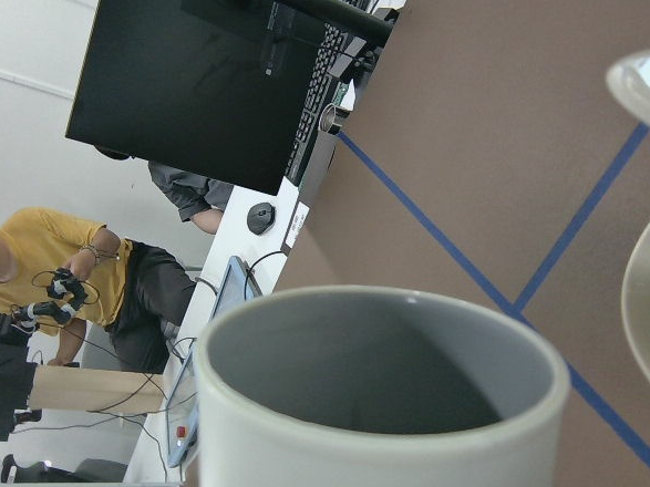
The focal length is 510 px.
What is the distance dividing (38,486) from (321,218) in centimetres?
71.1

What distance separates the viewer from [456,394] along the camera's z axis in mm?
145

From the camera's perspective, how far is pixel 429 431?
5.91 inches

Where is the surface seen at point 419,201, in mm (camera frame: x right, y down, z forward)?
(101, -45, 553)

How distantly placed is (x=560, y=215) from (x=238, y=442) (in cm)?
36.6

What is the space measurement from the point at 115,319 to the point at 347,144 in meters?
1.642

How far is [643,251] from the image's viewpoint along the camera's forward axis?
202 millimetres

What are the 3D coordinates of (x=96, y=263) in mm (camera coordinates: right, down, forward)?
(-887, 80, 1976)

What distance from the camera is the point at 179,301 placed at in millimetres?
1782

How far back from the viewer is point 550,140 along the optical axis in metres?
0.421

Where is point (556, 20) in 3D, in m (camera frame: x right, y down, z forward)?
(0.198, -0.191, 0.439)

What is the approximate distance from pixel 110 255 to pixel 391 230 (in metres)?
1.680

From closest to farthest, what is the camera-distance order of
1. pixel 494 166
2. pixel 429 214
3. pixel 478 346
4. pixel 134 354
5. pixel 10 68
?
pixel 478 346 < pixel 494 166 < pixel 429 214 < pixel 134 354 < pixel 10 68

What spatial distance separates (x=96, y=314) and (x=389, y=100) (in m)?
1.741

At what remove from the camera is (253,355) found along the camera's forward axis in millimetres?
142

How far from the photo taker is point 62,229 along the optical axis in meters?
1.944

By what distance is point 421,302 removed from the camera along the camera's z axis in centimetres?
14.9

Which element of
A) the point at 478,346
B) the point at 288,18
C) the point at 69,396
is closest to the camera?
the point at 478,346

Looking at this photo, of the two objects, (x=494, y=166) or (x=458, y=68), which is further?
(x=458, y=68)

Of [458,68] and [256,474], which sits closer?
[256,474]

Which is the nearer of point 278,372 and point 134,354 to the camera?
point 278,372

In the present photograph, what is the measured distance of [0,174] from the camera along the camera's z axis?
94.13 inches

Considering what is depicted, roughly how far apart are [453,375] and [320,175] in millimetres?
727
